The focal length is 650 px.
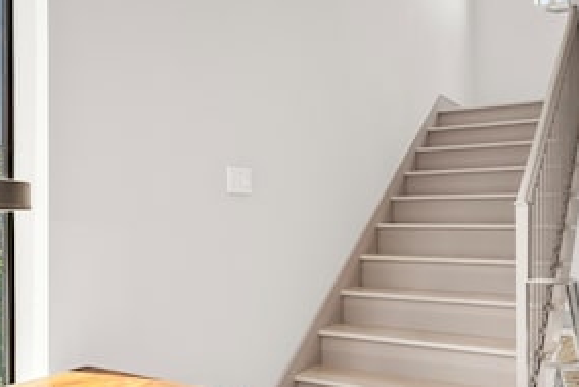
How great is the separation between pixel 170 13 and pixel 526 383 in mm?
1971

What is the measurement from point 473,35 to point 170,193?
4.49 m

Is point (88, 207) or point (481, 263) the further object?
point (481, 263)

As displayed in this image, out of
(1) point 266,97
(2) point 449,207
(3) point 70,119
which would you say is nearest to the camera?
(3) point 70,119

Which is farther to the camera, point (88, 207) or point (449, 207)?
point (449, 207)

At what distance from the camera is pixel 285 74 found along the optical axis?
324 centimetres

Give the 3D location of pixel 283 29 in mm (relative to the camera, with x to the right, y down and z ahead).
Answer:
(-27, -793, 3229)

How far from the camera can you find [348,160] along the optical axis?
3.82 m

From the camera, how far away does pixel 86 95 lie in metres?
2.17

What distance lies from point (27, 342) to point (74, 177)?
54cm

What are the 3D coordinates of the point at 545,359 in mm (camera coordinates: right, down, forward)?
(1138, 739, 2827)

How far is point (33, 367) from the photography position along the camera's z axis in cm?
200

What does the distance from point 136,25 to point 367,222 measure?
2.07m

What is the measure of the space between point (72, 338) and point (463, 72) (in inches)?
183

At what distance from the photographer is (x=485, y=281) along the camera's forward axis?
3.44 m

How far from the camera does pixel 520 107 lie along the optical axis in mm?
4803

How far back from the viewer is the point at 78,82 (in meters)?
2.14

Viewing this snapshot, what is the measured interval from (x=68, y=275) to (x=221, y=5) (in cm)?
135

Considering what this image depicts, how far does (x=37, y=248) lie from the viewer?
6.64ft

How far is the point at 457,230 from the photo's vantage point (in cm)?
378

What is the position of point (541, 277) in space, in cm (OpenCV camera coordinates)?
(116, 39, 294)

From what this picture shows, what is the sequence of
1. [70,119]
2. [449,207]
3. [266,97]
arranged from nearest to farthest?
[70,119], [266,97], [449,207]

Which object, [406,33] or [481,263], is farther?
[406,33]
